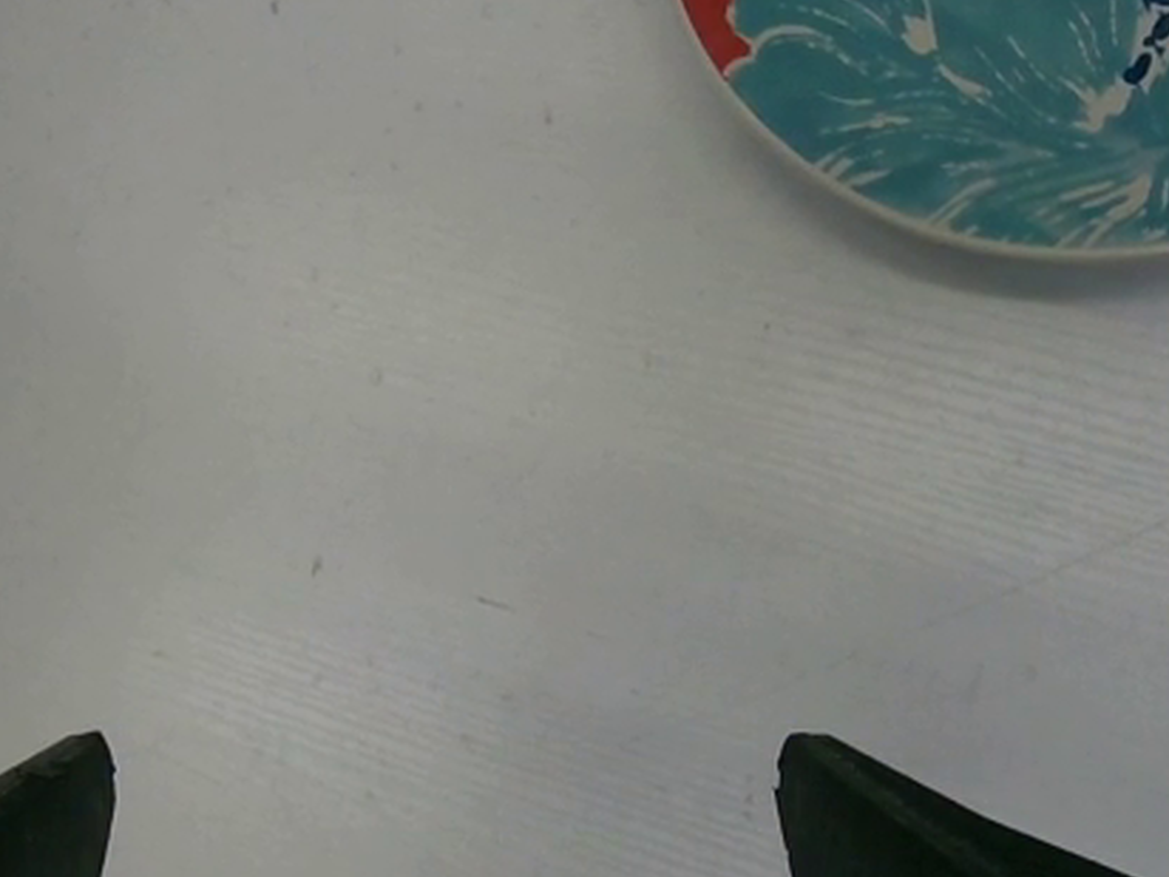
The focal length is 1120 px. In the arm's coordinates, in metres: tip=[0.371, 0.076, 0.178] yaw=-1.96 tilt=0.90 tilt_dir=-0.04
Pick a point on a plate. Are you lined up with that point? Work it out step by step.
Plate: at (1042, 78)
Going straight down, the gripper lands at: (698, 660)
Offset right in the image ≈ 0.087 m
Offset up in the image ≈ 0.142 m
Image right, in the arm's axes = (cos(yaw), sin(yaw)) = (cos(-1.96), sin(-1.96)) = (-0.379, -0.925)
Image up, in the arm's axes = (-sin(yaw), cos(yaw)) = (0.925, -0.379)
Move = offset right × image right + offset up × image up = 0.087 × (-0.379, -0.925) + 0.142 × (0.925, -0.379) = (0.098, -0.134) m
Goal = tip + move = (0.371, 0.076) + (0.098, -0.134) = (0.469, -0.058) m
Length of the move = √(0.098² + (-0.134)²) = 0.166 m
Lined up (within 0.02 m)? 0.166 ≥ 0.02, so no
